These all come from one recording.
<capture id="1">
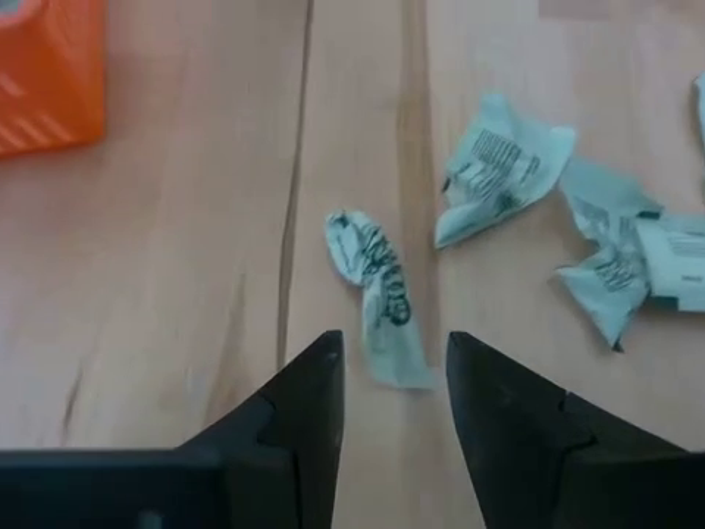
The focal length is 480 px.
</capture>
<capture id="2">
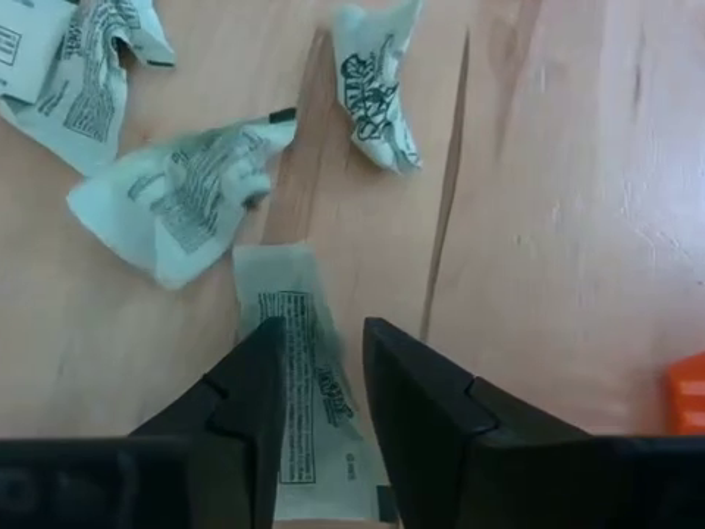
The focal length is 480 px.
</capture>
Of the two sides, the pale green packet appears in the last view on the left.
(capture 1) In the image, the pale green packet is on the right.
